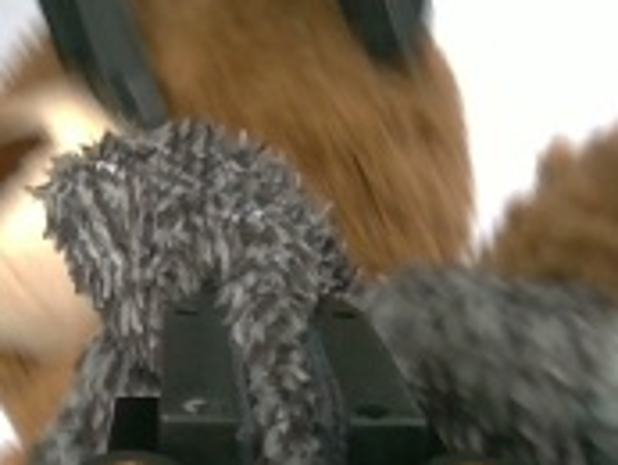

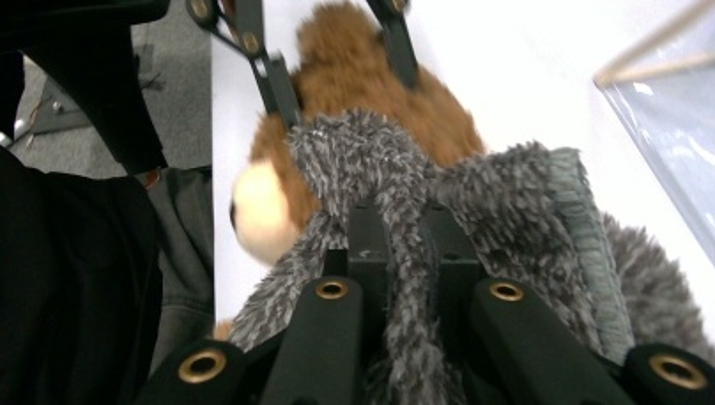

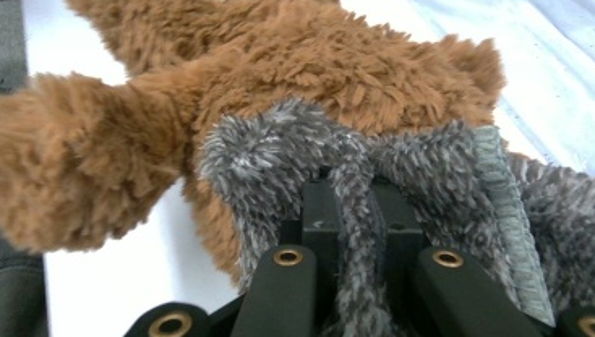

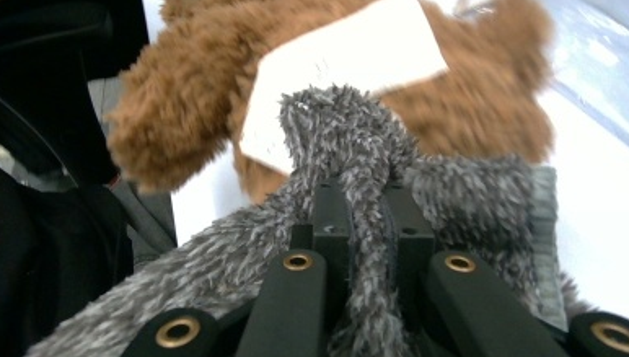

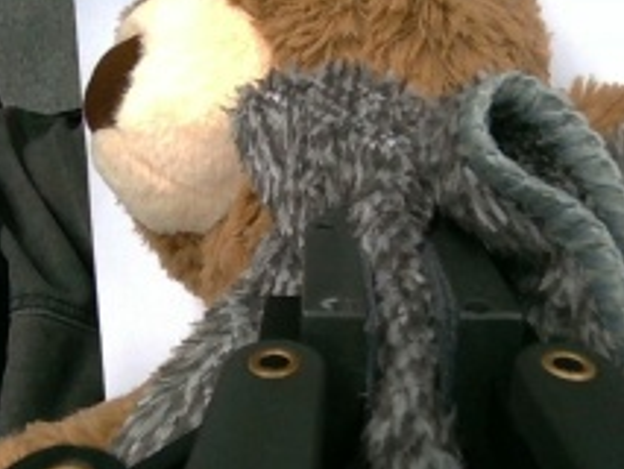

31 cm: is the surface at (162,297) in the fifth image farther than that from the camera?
No

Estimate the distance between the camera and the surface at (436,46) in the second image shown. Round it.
Roughly 33 cm

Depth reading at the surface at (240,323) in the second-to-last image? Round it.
Roughly 7 cm

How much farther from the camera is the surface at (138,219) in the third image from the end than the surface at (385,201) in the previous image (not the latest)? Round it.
3 cm

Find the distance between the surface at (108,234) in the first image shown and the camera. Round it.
Roughly 12 cm

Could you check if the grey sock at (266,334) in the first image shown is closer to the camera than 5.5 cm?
No

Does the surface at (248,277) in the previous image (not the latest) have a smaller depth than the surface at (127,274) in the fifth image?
Yes

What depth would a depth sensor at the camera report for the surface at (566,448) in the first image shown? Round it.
Roughly 9 cm

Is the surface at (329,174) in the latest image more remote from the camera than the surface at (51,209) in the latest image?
No

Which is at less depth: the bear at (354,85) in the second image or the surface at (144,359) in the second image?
The bear at (354,85) in the second image

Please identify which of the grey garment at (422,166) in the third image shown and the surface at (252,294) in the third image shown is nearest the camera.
The surface at (252,294) in the third image shown

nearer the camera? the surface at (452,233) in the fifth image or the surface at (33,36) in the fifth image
The surface at (452,233) in the fifth image

